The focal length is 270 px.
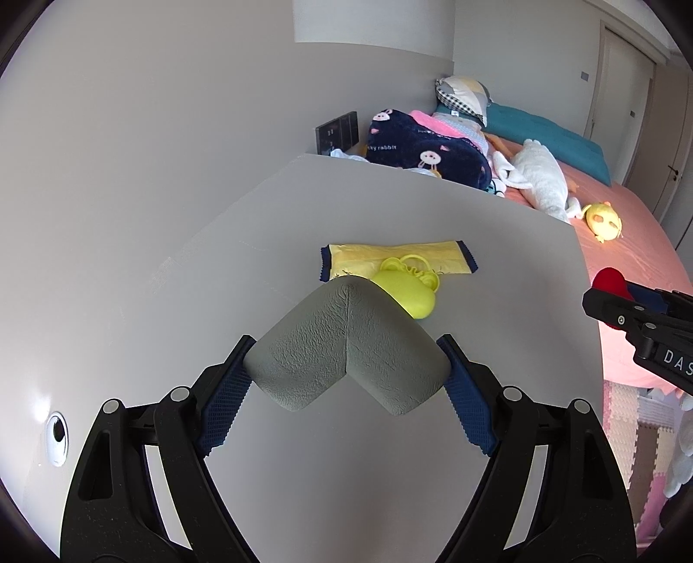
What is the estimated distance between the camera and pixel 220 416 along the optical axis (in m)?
0.072

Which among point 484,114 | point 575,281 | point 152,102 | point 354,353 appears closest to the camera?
point 354,353

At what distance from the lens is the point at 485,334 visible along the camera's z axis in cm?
20.2

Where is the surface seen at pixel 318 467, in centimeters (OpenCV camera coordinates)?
(-1.9, 12.3, 13.9)

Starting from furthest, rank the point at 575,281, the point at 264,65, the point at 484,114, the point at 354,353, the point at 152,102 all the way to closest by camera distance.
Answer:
the point at 484,114 → the point at 264,65 → the point at 575,281 → the point at 152,102 → the point at 354,353

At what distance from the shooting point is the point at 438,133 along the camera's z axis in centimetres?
55.1

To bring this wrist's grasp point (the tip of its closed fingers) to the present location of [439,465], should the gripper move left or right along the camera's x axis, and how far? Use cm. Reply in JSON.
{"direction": "right", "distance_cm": 6.0}

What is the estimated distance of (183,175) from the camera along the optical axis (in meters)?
0.258

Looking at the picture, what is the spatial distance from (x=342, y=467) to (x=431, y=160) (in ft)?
1.839

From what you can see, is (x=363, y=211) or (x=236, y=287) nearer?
(x=236, y=287)

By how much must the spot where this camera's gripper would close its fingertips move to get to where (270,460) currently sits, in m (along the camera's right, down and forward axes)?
(-0.052, 0.087, 0.010)

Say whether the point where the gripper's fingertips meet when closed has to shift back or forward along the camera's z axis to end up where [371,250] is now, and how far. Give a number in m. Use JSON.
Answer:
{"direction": "forward", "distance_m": 0.117}

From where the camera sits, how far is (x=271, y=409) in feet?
0.544

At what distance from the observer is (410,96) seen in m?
0.937

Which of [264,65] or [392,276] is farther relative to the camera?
[264,65]

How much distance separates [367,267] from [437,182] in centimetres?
23.0

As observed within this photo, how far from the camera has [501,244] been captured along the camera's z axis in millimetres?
278

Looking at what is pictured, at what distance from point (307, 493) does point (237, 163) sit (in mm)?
383

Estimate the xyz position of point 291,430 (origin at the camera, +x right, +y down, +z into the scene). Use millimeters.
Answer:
(-39, 104, 156)

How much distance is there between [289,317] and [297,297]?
0.142 metres

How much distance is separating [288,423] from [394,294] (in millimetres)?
122

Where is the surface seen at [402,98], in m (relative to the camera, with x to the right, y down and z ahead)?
(0.209, -0.690, 0.859)

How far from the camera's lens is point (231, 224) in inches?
12.38

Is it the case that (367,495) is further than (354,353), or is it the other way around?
(367,495)

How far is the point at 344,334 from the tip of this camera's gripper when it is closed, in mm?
44

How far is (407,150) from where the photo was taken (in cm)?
54.0

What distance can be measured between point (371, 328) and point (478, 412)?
0.152ft
